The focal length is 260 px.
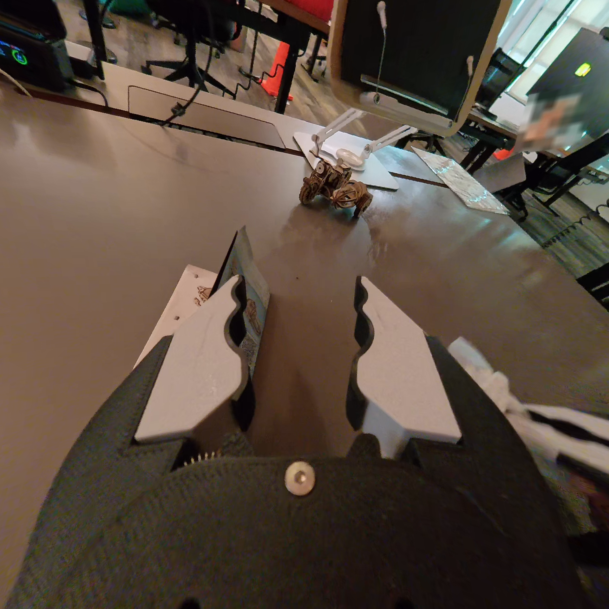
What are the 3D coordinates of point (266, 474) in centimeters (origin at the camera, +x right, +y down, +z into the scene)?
(-0.8, 3.4, 5.1)

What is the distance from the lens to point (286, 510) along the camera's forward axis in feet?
0.151

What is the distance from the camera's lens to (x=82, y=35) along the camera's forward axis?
193.4 cm

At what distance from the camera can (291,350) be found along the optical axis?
0.252 metres

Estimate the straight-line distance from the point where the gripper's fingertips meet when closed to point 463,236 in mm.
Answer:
550

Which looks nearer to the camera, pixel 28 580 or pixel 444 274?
pixel 28 580

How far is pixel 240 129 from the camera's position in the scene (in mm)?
476

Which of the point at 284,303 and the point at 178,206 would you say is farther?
the point at 178,206

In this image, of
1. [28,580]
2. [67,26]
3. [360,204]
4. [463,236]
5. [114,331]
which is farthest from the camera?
[67,26]

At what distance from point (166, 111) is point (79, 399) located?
46.0 cm

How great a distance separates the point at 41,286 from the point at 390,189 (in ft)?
1.938

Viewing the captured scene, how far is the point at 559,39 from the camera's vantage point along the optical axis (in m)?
4.687

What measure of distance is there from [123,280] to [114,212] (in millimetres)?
91

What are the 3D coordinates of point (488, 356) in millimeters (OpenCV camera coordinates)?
(255, 71, 353)

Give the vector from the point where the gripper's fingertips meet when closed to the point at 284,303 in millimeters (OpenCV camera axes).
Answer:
(-22, 13, 129)

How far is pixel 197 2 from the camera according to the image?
1422 mm

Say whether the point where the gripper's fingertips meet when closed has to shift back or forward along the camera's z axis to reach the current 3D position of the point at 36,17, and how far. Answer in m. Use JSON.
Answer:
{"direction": "forward", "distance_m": 0.162}

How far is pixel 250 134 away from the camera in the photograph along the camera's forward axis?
0.481 metres

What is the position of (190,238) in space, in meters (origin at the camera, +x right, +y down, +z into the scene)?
(-0.127, -0.074, 0.286)

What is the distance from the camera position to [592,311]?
22.56 inches

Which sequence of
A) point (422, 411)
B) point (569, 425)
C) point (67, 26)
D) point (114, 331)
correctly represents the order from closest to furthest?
point (422, 411), point (114, 331), point (569, 425), point (67, 26)

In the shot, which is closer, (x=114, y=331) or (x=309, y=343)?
(x=114, y=331)

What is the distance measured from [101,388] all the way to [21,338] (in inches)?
2.61

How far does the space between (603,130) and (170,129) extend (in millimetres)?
6764

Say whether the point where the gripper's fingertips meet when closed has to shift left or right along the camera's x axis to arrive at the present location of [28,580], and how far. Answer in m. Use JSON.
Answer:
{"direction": "left", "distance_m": 0.045}

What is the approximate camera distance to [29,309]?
19.2cm

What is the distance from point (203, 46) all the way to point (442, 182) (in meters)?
3.483
